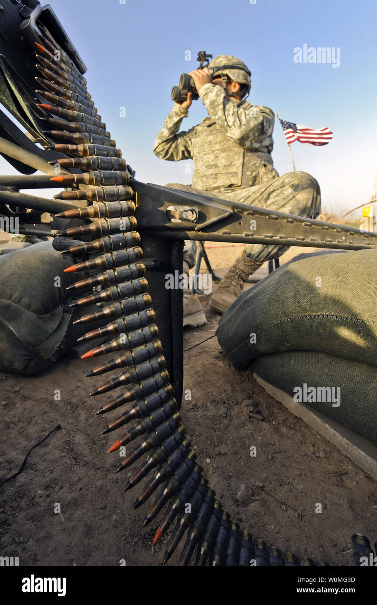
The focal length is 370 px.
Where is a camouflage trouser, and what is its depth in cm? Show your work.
Location: (269, 197)
Edges: (184, 242), (320, 192)
Size in pixels = √((320 − 184)² + (242 − 192)²) = 145 px
Physical size ≈ 68.2 cm
Distance from the camera = focal length × physical size / size in pixels = 370 × 68.2 / 145 = 174.0 cm
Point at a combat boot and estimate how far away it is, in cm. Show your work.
Location: (191, 304)
Edges: (183, 260), (195, 327)
Size in pixels = √((195 − 183)² + (327 − 260)²) = 68 px
Physical size ≈ 32.6 cm
Distance from the camera = focal length × physical size / size in pixels = 370 × 32.6 / 68 = 177.4 cm
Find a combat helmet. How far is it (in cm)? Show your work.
Location: (232, 71)
Edges: (215, 57), (250, 88)
Size in pixels = √((250 − 215)² + (88 − 57)²) = 47 px
Physical size ≈ 26.2 cm
Distance from the camera = focal length × physical size / size in pixels = 370 × 26.2 / 47 = 206.3 cm
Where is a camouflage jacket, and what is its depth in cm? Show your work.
Location: (222, 141)
Edges: (160, 130), (271, 150)
Size in pixels = √((271 − 160)² + (150 − 130)²) = 113 px
Physical size ≈ 64.9 cm
Distance from the camera = focal length × physical size / size in pixels = 370 × 64.9 / 113 = 212.5 cm
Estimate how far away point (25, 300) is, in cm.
124.5
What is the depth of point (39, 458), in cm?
97.3
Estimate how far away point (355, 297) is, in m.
0.900
